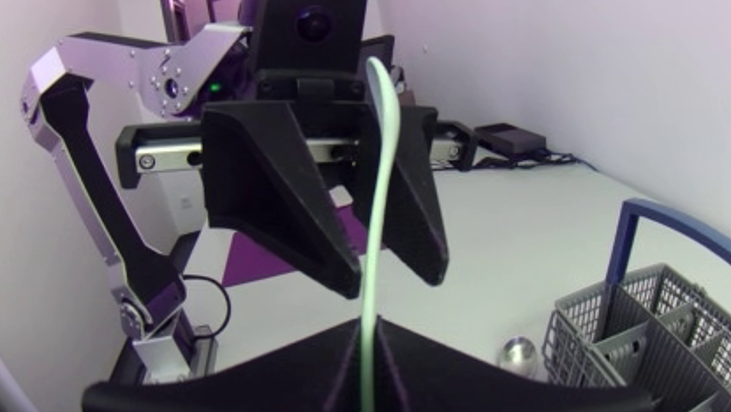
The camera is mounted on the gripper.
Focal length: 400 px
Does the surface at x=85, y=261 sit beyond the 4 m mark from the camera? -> Nope.
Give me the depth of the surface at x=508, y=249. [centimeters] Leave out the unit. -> 64.0
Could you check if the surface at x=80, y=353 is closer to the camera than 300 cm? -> Yep.
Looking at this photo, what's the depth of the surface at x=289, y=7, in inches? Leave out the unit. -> 6.0
